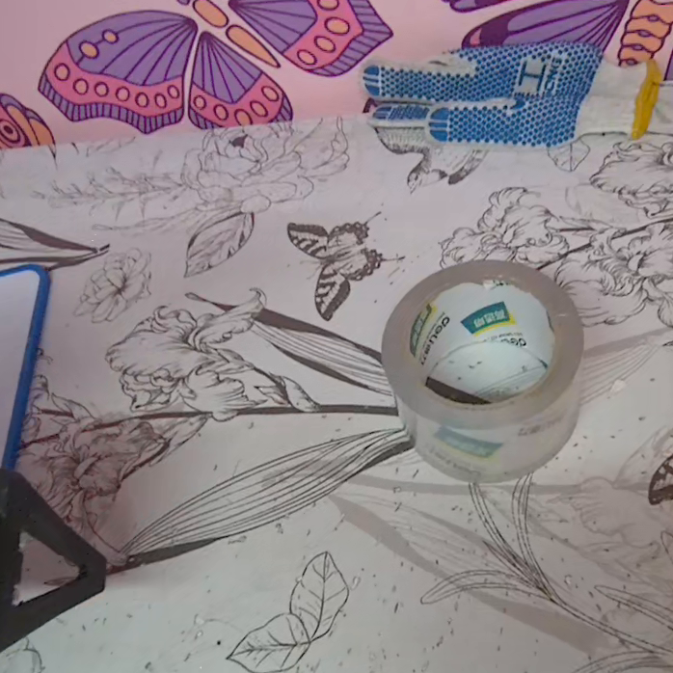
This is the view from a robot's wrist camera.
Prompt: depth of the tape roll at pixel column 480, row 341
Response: 387 mm

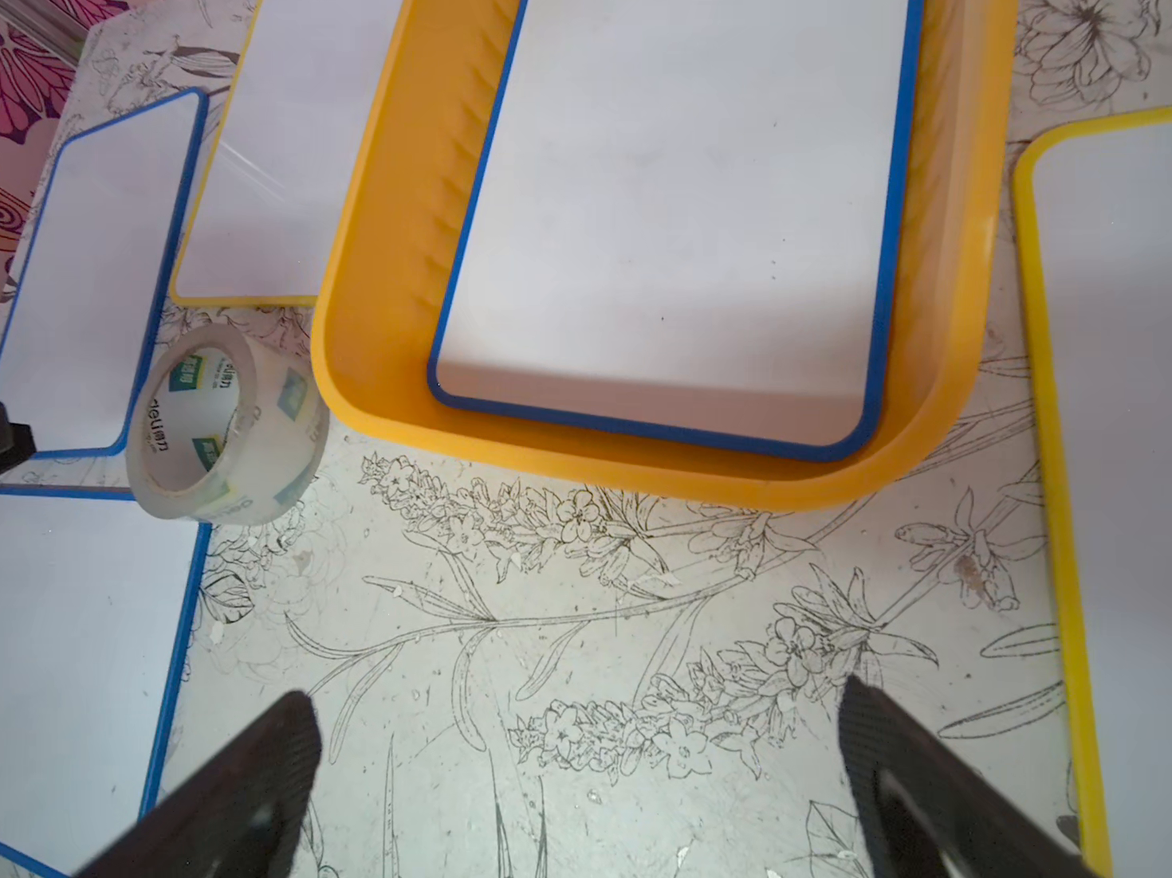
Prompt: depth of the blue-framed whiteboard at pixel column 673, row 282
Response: 250 mm

